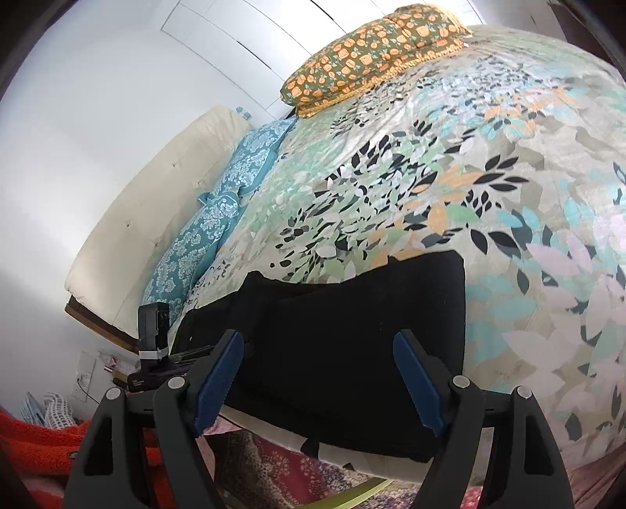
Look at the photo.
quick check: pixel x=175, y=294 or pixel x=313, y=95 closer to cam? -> Pixel x=175, y=294 is closer.
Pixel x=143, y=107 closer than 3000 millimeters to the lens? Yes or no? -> yes
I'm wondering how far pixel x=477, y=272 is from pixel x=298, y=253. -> That's roughly 321 millimeters.
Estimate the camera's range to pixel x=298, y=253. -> About 453 millimeters.
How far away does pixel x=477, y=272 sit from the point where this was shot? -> Depth: 194 millimeters.
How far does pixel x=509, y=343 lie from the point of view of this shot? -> Roughly 136 millimeters from the viewpoint.
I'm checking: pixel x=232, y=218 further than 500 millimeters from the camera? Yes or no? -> yes
